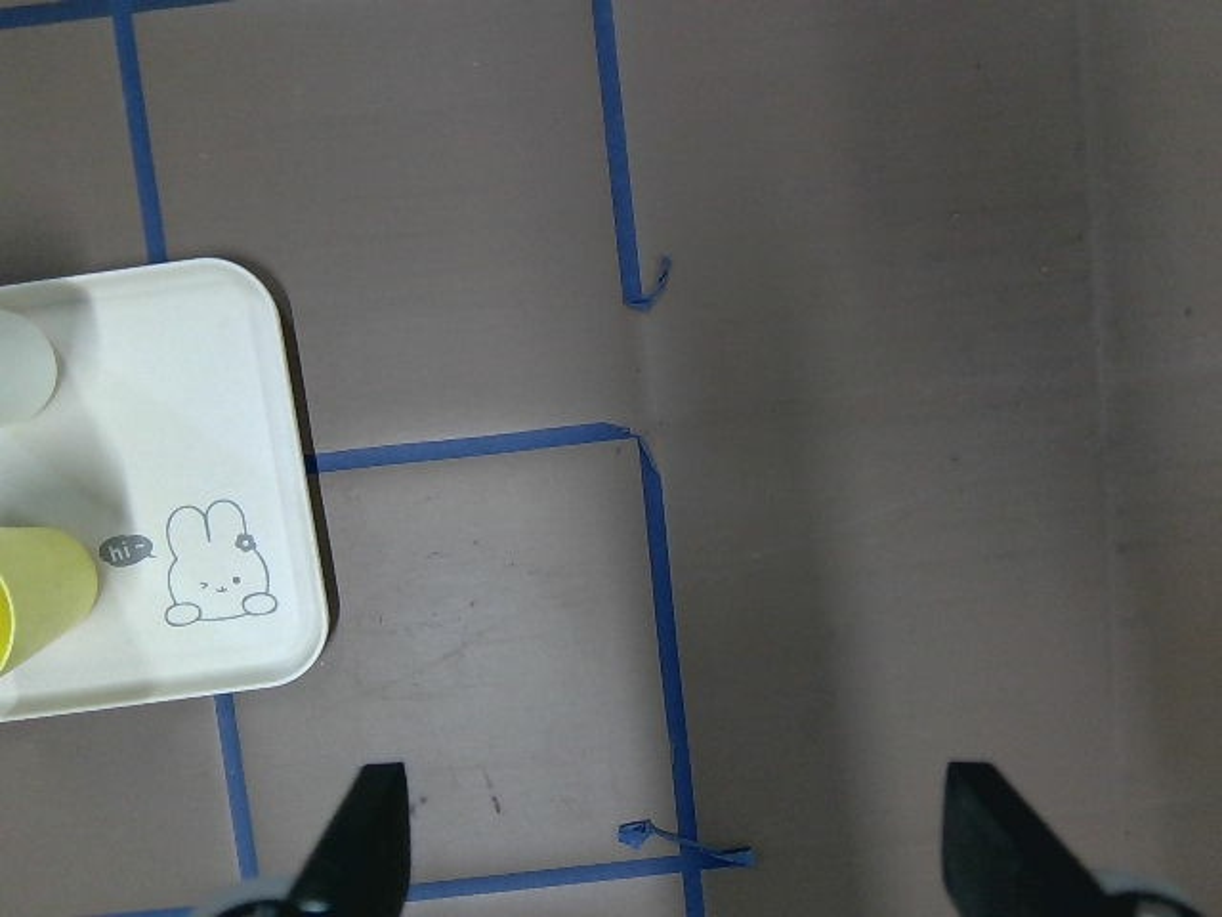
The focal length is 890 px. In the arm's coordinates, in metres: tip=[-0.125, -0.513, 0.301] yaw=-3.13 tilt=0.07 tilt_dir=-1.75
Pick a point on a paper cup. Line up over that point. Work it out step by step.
Paper cup: pixel (48, 574)
Spot straight below the gripper: (636, 547)
Gap right in the image: about -0.286 m
Gap up in the image: about -0.001 m
Image right, in the arm's axes = (cos(yaw), sin(yaw)) = (cos(-3.13), sin(-3.13)) = (-1.000, -0.012)
Image up, in the arm's axes = (-sin(yaw), cos(yaw)) = (0.012, -1.000)
Move = gap right * image right + gap up * image up = -0.286 * (-1.000, -0.012) + (-0.001) * (0.012, -1.000) = (0.286, 0.004) m
New position = tip + move = (-0.125, -0.513) + (0.286, 0.004) = (0.161, -0.509) m
Length of the move = sqrt(0.286^2 + 0.004^2) = 0.286 m
Already lined up (within 0.02 m)? 0.286 >= 0.02, so no
